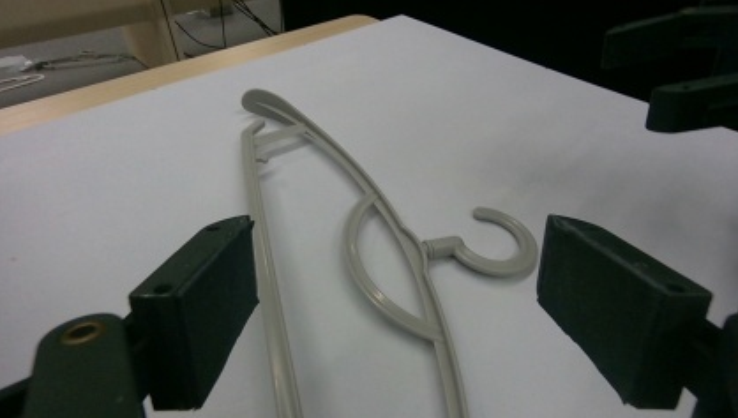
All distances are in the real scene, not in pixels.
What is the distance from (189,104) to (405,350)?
0.32 meters

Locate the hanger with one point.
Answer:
(382, 263)

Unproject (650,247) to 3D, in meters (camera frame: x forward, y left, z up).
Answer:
(0.280, -0.207, -0.029)

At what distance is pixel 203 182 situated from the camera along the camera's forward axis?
300 millimetres

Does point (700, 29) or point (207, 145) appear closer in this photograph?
point (700, 29)

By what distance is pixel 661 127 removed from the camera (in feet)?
0.61

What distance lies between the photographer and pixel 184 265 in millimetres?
74

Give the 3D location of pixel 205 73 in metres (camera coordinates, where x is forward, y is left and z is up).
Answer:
(0.466, 0.200, 0.166)

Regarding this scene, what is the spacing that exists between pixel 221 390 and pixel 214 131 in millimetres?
238

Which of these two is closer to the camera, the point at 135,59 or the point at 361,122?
the point at 361,122

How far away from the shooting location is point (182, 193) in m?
0.29

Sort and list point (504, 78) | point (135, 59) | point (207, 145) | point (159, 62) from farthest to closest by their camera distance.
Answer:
point (135, 59)
point (159, 62)
point (504, 78)
point (207, 145)

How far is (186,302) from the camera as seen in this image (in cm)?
6.7

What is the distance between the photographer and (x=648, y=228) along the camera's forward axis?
295 mm

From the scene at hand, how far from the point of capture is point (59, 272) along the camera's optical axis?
0.23 m

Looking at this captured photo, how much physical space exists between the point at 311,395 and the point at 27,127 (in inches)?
13.81

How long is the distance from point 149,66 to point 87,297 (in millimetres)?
1903

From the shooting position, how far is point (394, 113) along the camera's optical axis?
393 millimetres
